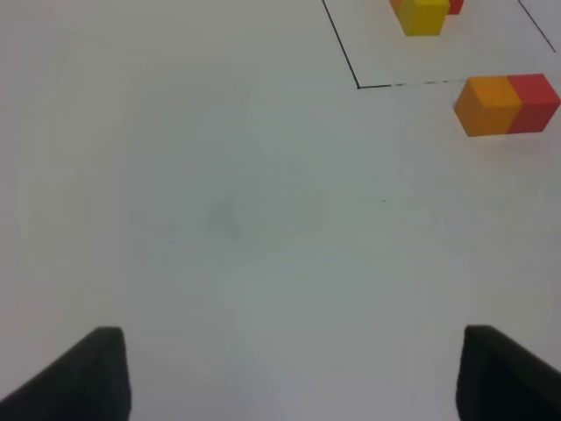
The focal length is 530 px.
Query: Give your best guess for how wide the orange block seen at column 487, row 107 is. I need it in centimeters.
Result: My estimate is 6.2 centimeters.
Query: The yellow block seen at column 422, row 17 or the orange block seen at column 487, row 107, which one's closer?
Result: Looks like the orange block.
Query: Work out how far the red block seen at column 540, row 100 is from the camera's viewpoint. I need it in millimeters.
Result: Looks like 486 millimeters.
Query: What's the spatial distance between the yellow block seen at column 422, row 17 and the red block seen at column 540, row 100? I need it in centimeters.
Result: Around 17.1 centimeters, point to point.
